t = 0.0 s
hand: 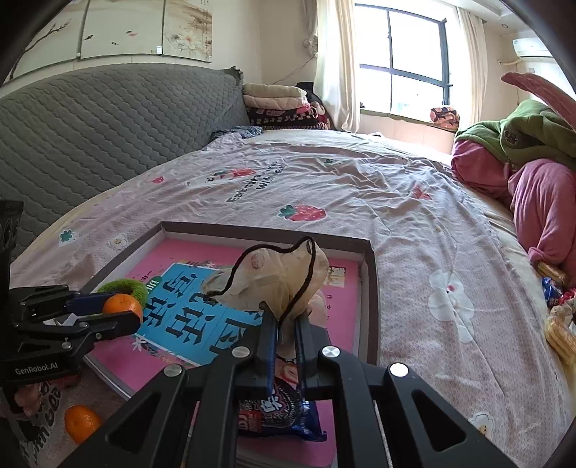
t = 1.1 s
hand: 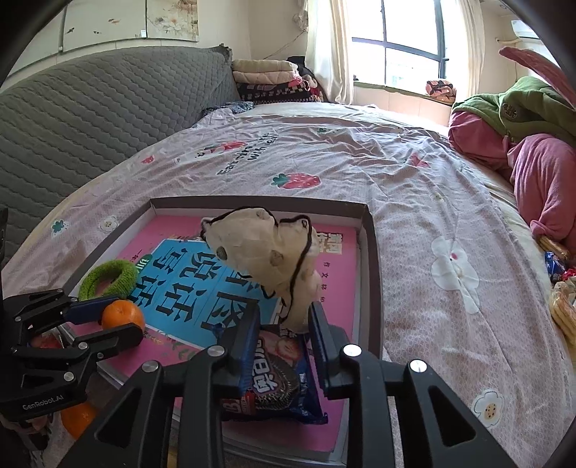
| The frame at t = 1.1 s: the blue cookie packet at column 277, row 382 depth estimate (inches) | 3.8 |
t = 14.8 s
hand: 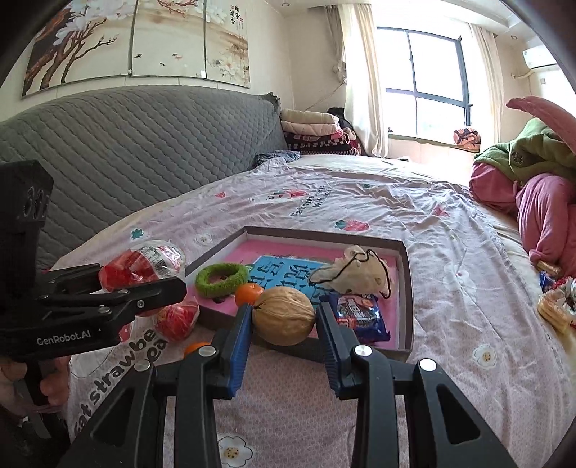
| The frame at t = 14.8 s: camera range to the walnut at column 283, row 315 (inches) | 4.2 |
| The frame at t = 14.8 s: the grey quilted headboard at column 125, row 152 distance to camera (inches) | 23.9 |
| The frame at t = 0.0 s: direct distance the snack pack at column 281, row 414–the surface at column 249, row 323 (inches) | 3.8 |
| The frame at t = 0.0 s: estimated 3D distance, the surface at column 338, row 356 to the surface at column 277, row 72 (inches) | 114.2 |
